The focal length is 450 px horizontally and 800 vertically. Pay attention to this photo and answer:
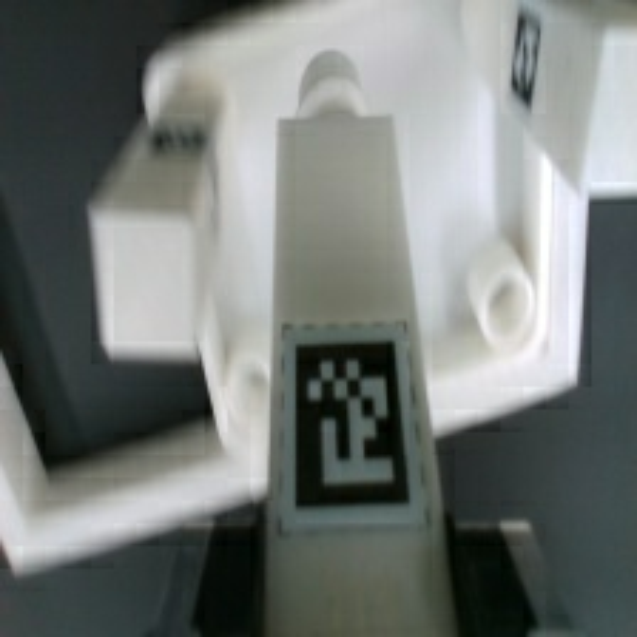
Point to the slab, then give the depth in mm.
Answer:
[172,243], 147 mm

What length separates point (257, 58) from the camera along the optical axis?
0.843 feet

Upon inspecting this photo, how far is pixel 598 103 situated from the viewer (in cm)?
14.9

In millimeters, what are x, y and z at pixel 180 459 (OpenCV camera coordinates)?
(-99, 57, 311)

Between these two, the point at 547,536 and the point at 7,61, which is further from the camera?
the point at 547,536

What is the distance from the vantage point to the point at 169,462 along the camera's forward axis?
1.025ft

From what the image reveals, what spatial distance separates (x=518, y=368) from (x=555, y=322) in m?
0.027

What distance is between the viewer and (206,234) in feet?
0.567

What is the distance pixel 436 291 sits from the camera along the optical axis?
304 millimetres

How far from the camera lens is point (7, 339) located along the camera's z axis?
29.6 cm

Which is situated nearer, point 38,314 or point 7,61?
point 7,61

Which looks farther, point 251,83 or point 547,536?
point 547,536

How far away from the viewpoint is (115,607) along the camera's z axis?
37.4cm

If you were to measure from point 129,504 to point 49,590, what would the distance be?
122 millimetres

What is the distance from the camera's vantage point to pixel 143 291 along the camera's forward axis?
15.0 centimetres

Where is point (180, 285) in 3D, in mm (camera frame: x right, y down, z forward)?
(-48, -5, 151)

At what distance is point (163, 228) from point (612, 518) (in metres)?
0.391

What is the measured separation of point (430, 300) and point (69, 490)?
265mm

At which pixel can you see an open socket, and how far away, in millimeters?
(507,294), 292 millimeters
